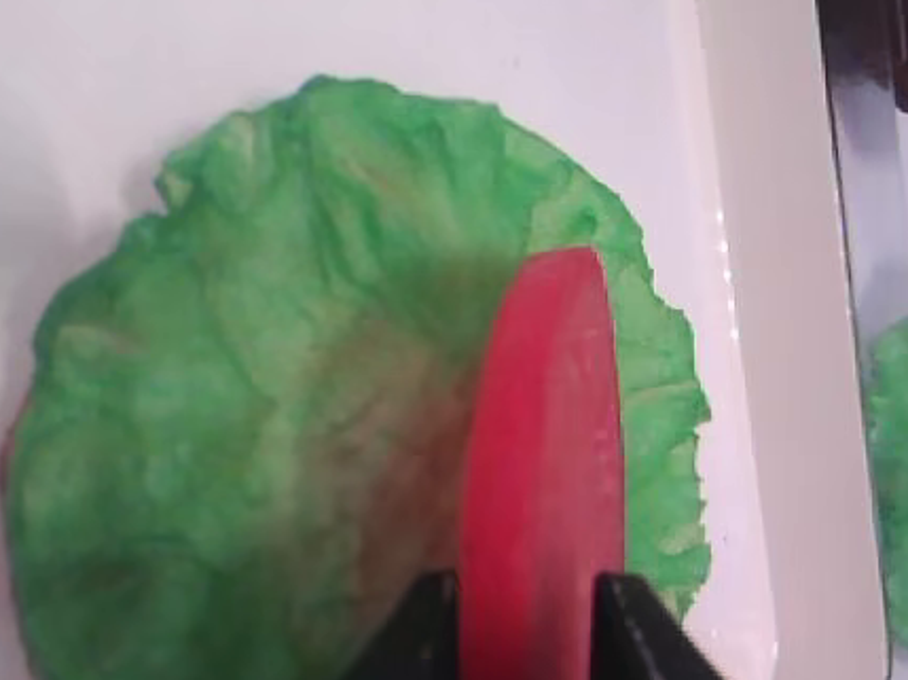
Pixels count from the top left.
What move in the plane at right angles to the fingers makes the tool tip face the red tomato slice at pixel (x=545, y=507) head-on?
Right 0.1 cm / up 2.0 cm
